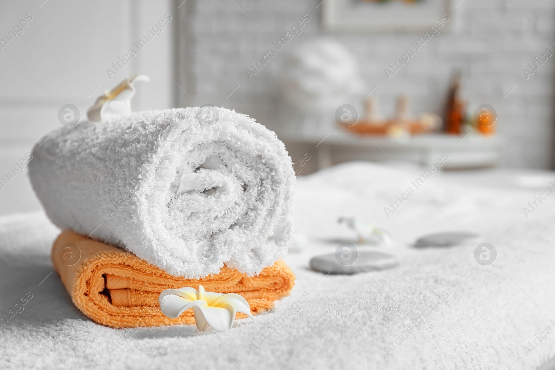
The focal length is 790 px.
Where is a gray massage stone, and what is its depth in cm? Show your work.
Position in the image: (356, 267)
Endpoints: (310, 266), (396, 260)
Span in the image = sqrt((396 - 310)^2 + (266 - 260)^2) = 86 px
Real span ≈ 9.2 cm
Depth = focal length * real span / span in the image = 790 * 9.2 / 86 = 84.5 cm
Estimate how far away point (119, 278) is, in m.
0.657
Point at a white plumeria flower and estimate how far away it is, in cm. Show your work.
Position in the image: (205, 306)
Endpoints: (158, 299), (251, 315)
Span in the image = sqrt((251 - 158)^2 + (315 - 299)^2) = 94 px
Real span ≈ 7.6 cm
Depth = focal length * real span / span in the image = 790 * 7.6 / 94 = 63.9 cm
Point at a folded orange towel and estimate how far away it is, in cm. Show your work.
Position in the image: (143, 283)
Endpoints: (60, 277), (286, 295)
Span in the image = sqrt((286 - 60)^2 + (295 - 277)^2) = 227 px
Real span ≈ 19.0 cm
Depth = focal length * real span / span in the image = 790 * 19.0 / 227 = 66.1 cm
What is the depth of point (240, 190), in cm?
66.7
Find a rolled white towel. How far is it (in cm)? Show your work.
Position in the image: (173, 188)
Endpoints: (31, 166), (291, 206)
Span in the image = sqrt((291 - 31)^2 + (206 - 166)^2) = 263 px
Real span ≈ 21.7 cm
Depth = focal length * real span / span in the image = 790 * 21.7 / 263 = 65.2 cm
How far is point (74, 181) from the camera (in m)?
0.690
